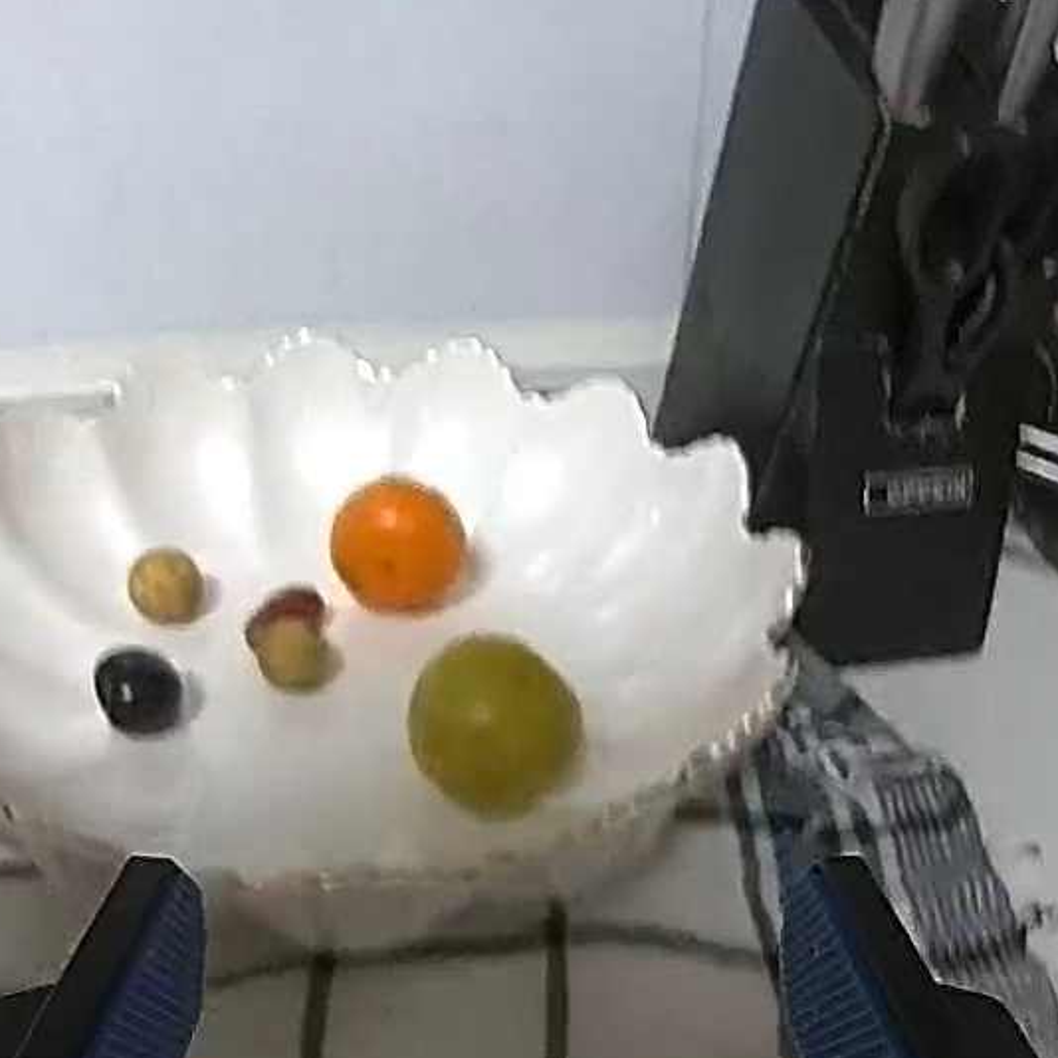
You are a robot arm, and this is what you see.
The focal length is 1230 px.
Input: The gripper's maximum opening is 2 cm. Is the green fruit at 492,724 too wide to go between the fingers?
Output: Yes.
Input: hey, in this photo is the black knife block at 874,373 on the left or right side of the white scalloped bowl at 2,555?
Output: Right.
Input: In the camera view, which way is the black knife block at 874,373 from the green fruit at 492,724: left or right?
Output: Right.
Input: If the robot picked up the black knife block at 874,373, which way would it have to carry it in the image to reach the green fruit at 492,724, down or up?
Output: Down.
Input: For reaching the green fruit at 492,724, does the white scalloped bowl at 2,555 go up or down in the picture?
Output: Down.
